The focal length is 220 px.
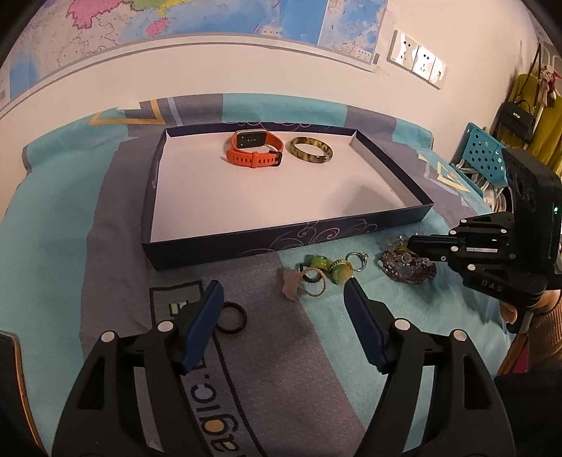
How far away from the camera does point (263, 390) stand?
3.98 inches

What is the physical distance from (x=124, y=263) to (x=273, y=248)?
4.77 inches

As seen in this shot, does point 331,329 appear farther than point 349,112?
No

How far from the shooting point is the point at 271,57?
0.948 feet

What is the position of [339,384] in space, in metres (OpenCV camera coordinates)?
(0.036, 0.102, 0.109)

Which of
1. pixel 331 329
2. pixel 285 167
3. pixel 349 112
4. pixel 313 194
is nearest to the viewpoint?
pixel 331 329

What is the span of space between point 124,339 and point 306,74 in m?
0.44

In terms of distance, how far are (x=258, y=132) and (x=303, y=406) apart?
286 millimetres

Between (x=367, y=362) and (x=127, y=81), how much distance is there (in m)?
0.47

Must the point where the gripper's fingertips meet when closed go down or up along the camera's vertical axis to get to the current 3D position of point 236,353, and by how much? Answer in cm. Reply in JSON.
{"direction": "down", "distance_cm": 4.3}

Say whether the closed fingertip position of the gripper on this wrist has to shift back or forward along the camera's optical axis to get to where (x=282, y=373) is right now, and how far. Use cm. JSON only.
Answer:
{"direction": "back", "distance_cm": 2.0}

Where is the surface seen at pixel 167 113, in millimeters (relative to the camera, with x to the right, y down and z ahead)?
(-189, -186, 280)

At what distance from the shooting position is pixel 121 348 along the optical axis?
0.06m

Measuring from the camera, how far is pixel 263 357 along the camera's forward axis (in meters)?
0.12

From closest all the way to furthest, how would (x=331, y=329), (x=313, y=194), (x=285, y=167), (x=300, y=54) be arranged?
1. (x=331, y=329)
2. (x=313, y=194)
3. (x=285, y=167)
4. (x=300, y=54)

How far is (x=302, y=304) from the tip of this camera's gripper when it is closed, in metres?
0.03

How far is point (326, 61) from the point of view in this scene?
1.046ft

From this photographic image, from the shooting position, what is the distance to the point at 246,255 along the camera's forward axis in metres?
0.16

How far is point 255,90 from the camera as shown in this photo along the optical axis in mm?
327

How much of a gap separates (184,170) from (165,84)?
0.20 m

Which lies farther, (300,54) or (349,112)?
(349,112)

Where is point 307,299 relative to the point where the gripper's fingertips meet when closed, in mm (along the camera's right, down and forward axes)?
(18, 17, 19)

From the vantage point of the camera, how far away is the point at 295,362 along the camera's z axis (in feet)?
0.38

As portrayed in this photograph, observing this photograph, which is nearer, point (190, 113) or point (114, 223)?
point (114, 223)

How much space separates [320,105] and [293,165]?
20.7 cm

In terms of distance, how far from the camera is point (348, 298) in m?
0.11

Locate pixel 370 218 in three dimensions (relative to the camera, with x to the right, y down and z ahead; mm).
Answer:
(78, -7, 182)
